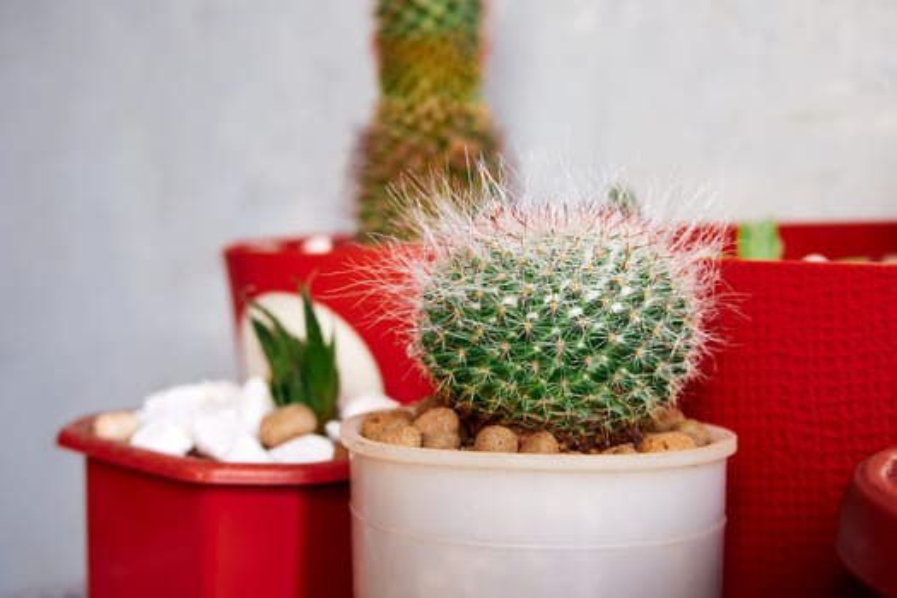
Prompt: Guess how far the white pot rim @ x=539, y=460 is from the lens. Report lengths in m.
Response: 0.421 m, roughly.

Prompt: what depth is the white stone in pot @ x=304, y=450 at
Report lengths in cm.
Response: Looks like 52.7 cm.

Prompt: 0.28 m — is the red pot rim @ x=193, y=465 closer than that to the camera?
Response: no

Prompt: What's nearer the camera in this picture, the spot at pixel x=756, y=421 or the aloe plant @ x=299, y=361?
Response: I'd say the spot at pixel x=756, y=421.

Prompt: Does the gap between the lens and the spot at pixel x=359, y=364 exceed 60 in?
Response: no

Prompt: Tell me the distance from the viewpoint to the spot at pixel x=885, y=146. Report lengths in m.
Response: 0.620 m.

